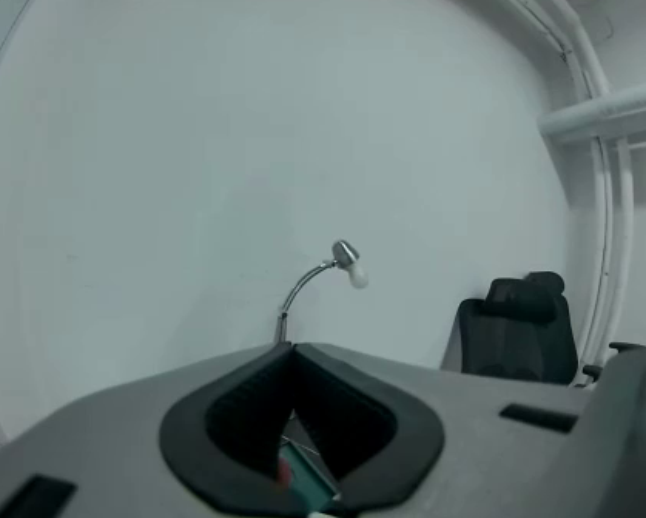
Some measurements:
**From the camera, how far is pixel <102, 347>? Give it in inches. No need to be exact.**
25 in

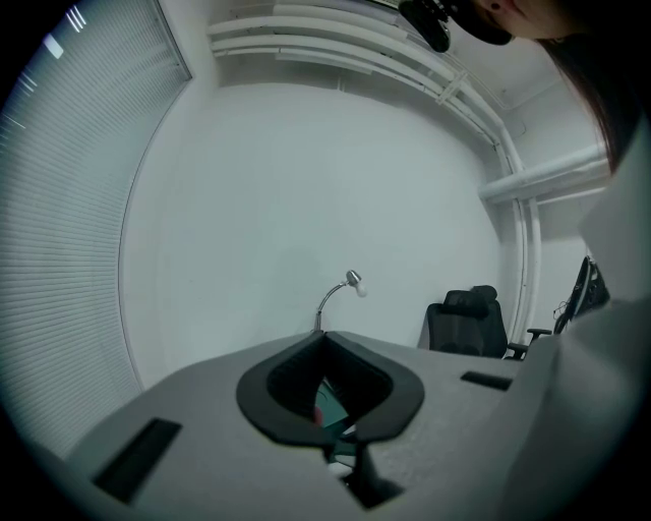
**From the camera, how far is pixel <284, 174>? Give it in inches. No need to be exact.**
34 in

